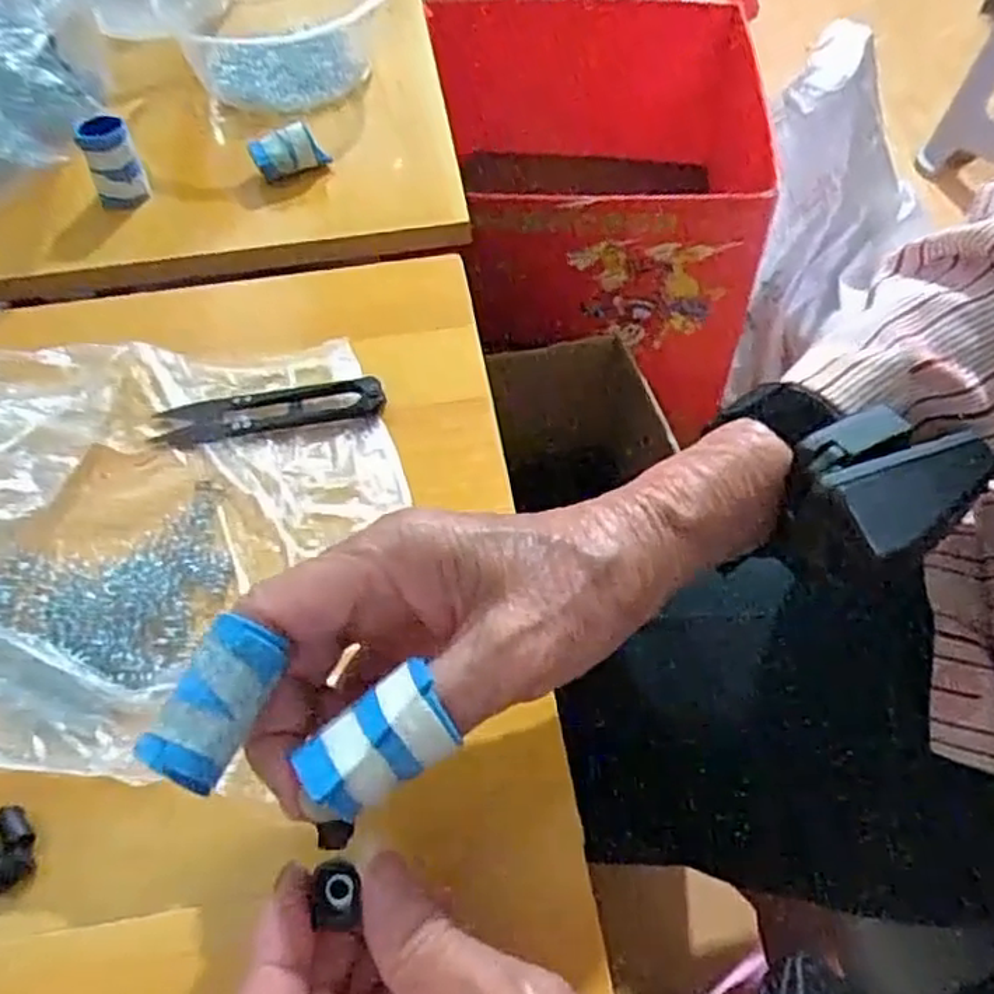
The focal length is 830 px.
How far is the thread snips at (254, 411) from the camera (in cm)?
37.0
